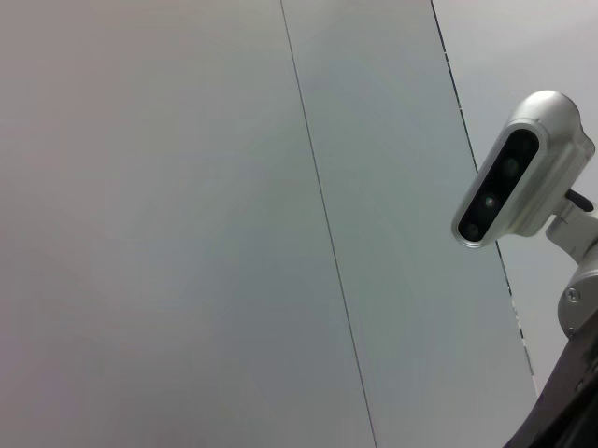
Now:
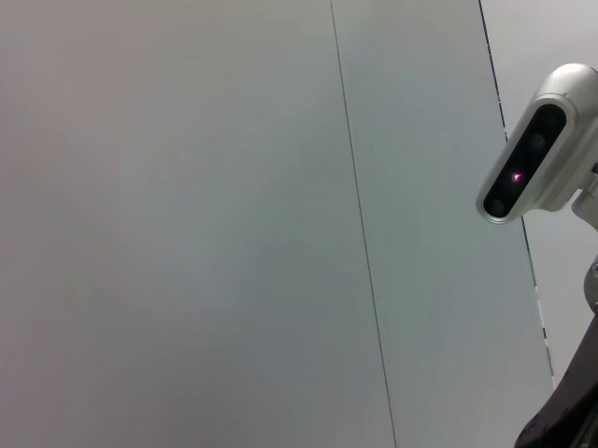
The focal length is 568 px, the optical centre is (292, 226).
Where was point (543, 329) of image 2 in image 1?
[520, 330]
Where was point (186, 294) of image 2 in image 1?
[152, 322]
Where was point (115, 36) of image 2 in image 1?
[64, 67]
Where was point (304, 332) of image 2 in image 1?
[277, 352]
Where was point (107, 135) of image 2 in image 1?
[61, 167]
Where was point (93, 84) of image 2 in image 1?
[44, 116]
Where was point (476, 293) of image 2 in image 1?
[450, 299]
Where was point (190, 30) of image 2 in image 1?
[142, 56]
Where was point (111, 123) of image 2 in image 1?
[64, 154]
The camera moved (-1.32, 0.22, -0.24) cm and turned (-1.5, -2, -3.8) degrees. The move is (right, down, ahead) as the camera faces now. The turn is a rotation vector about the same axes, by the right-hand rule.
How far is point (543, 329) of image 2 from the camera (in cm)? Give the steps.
Same point in image 1: (520, 330)
Lens distortion: small
Corrected for the turn = (520, 330) rotated by (1.5, 2, 3.8) degrees = (535, 332)
Disparity in x = 535 - 543 = -8 px, too small to triangulate
Depth by eye ≈ 88.6 cm
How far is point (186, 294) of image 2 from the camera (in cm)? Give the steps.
Same point in image 1: (152, 322)
Lens distortion: small
Corrected for the turn = (152, 322) rotated by (1.5, 2, 3.8) degrees = (168, 297)
Disparity in x = 168 - 186 = -18 px
Pixels from centre = 168 - 292 = -124 px
Depth = (focal length * move right - pixels from centre * move ahead) / disparity = (568 * (-1.32) - (-124) * (-0.24)) / (-18) = (-749.76 - 29.76) / (-18) = -779.52 / (-18) = 43.3 cm
